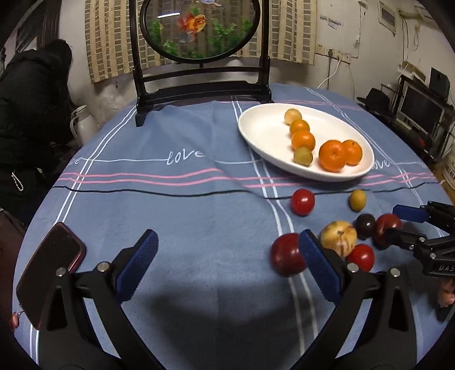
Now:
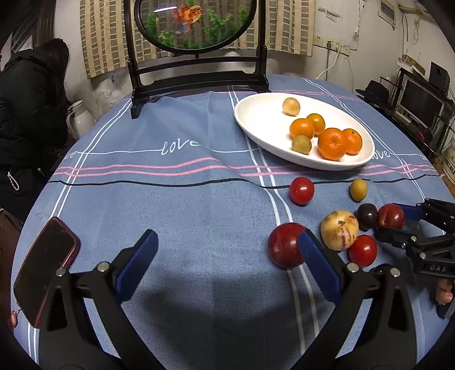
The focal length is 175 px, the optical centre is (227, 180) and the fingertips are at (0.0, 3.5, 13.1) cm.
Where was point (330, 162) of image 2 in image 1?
[330, 174]
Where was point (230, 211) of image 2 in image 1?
[233, 221]
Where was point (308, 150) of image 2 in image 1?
[309, 162]
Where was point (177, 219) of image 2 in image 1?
[182, 229]
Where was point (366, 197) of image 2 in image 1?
[365, 207]
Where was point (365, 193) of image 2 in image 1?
[364, 203]
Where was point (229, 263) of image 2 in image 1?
[233, 271]
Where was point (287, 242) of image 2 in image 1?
[289, 251]
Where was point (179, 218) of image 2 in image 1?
[184, 228]
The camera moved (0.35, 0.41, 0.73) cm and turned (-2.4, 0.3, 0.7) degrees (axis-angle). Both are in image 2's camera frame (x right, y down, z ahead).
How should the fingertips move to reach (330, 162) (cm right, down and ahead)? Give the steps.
Same point in image 1: (330, 174)
Lens distortion: too large to triangulate
Estimated depth ≈ 17.4 cm
Right of the camera ≈ 11.8 cm
Down from the camera ≈ -2.0 cm
From the fingertips = (right, down, depth) - fingertips = (11.8, -2.0, 17.4) - (0.0, 3.5, 13.1) = (11.8, -5.5, 4.3) cm
Between the fingers? no
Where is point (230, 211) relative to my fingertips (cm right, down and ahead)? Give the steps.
Same point in image 1: (233, 221)
Lens distortion: small
Corrected for the turn = (233, 221) rotated by (2.4, -0.3, -0.7) degrees = (232, 213)
Parallax in x = 232 - 230 = 2 px, too small to triangulate
Estimated depth ≈ 17.5 cm
Right of the camera = (x - centre x) * depth / focal length = (230 - 227) * 17.5 / 175 = 0.3 cm
Down from the camera = (y - centre y) * depth / focal length = (211 - 180) * 17.5 / 175 = 3.1 cm
From the fingertips = (right, down, depth) - fingertips = (0.3, 3.1, 17.5) - (0.0, 3.5, 13.1) = (0.3, -0.4, 4.4) cm
Between the fingers? no
